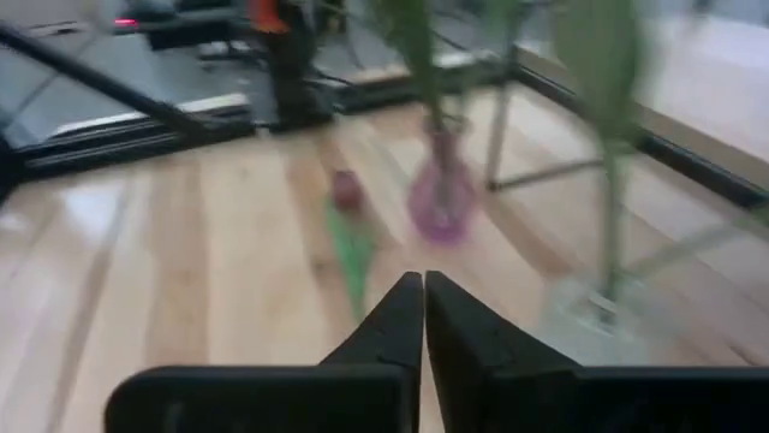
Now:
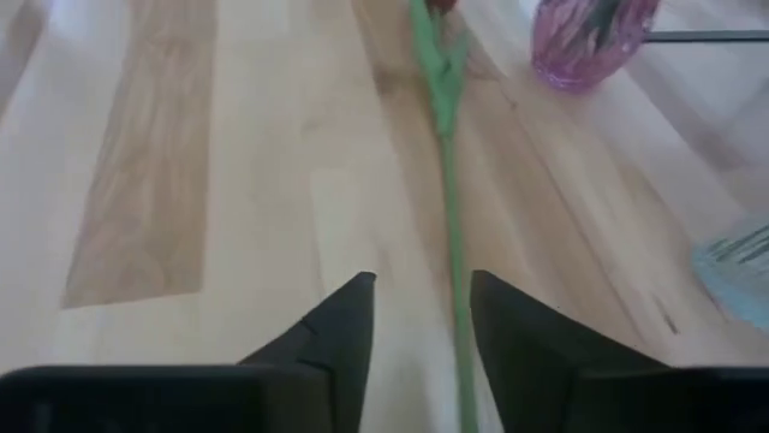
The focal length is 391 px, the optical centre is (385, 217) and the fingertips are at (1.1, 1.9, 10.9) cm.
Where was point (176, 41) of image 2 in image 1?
[184, 272]
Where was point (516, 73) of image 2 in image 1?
[409, 239]
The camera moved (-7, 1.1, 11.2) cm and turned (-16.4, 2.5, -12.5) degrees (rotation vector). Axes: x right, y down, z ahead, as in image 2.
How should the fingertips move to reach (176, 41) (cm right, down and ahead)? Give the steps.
In image 1: (184, 272)
Lens distortion: small
Corrected for the turn = (184, 272) rotated by (16.4, -2.5, 12.5) degrees = (163, 111)
Shift in y = 111 - 41 = 70 px
Pixels from centre = 111 - 217 = -106 px
Depth = (focal length · move down - pixels from centre · move ahead) / shift = (391 · 1.1 - (-106) · 11.2) / 70 = (430.1 - (-1187.2)) / 70 = 1617.3 / 70 = 23.1 cm
Right of the camera ≈ -12.5 cm
Down from the camera ≈ -10.5 cm
Offset = (right, down, depth) - fingertips = (-12.5, -10.5, 23.1) - (1.1, 1.9, 10.9) = (-13.6, -12.4, 12.2) cm
Between the fingers? no
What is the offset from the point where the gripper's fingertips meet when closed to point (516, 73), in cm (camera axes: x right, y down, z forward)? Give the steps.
In image 1: (409, 239)
Lens distortion: small
Corrected for the turn = (409, 239) rotated by (16.4, -2.5, 12.5) degrees = (399, 129)
Shift in x = 399 - 516 = -117 px
Pixels from centre = 399 - 385 = 14 px
Depth = (focal length · move right - pixels from centre · move ahead) / shift = (391 · (-7) - 14 · 11.2) / (-117) = (-2737 - 156.8) / (-117) = -2893.8 / (-117) = 24.7 cm
Right of the camera = (x - centre x) · depth / focal length = (516 - 385) · 24.7 / 391 = 8.3 cm
Down from the camera = (y - centre y) · depth / focal length = (73 - 217) · 24.7 / 391 = -9.1 cm
Offset = (right, down, depth) - fingertips = (8.3, -9.1, 24.7) - (1.1, 1.9, 10.9) = (7.2, -11.0, 13.8) cm
Between the fingers? no
